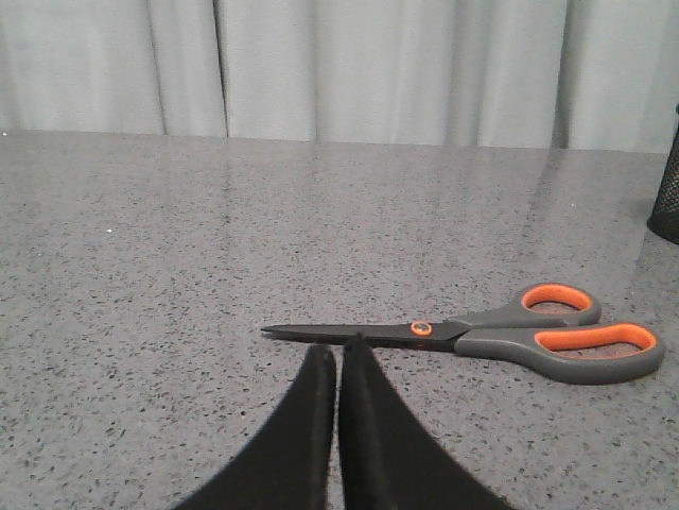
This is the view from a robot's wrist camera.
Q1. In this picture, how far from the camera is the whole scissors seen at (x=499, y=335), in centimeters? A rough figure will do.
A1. approximately 26 cm

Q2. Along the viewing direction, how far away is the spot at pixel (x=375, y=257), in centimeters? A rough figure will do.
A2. approximately 36 cm

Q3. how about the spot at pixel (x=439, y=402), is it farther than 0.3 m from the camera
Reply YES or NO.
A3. NO

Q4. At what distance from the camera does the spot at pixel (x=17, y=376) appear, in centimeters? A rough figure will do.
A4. approximately 23 cm

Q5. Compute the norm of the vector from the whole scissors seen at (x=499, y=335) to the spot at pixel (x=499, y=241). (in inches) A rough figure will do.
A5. approximately 5 in

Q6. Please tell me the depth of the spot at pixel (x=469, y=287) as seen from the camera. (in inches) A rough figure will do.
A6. approximately 13 in

